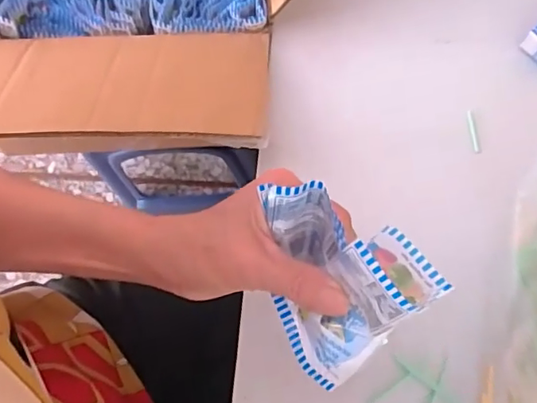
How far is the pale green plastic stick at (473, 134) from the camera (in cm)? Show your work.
Endpoints: (468, 110), (477, 153)
Actual size ≈ 3.8 cm
Size in pixels = √((477 - 468)² + (153 - 110)²) = 44 px
Focal length ≈ 510 px
Depth = focal length · actual size / size in pixels = 510 · 3.8 / 44 = 44.0 cm
